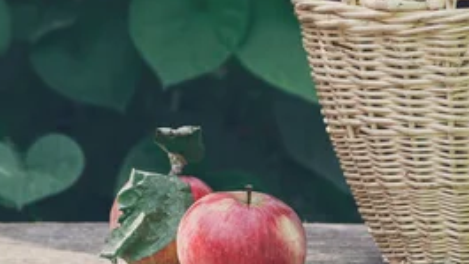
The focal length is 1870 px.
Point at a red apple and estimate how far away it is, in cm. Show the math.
Pixel: (241, 247)
Opposite edges: (177, 241), (305, 252)
Apparent size = √((305 - 177)² + (252 - 241)²) = 128 px
Actual size ≈ 7.5 cm
Distance = focal length · actual size / apparent size = 1870 · 7.5 / 128 = 109.6 cm
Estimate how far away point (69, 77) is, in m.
1.507
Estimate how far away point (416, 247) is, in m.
1.161
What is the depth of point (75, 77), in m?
1.507
